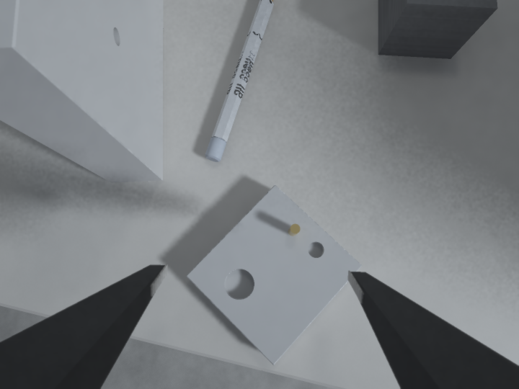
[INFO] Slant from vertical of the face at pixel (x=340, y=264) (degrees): 90 deg
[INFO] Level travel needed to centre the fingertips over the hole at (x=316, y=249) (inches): 1.3 inches
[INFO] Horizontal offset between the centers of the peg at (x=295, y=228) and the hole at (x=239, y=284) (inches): 1.6 inches
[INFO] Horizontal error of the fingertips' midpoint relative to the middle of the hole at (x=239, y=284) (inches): 0.5 inches
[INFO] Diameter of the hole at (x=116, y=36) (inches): 0.3 inches
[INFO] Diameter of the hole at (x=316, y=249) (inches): 0.3 inches
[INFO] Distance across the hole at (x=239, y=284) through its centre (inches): 0.6 inches
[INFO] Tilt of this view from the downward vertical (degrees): 11 deg
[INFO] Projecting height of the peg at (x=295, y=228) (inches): 0.6 inches
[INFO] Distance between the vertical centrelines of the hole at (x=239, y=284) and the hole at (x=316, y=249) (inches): 1.8 inches
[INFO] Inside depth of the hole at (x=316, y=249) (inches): 0.2 inches
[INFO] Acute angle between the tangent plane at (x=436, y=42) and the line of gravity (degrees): 0 deg
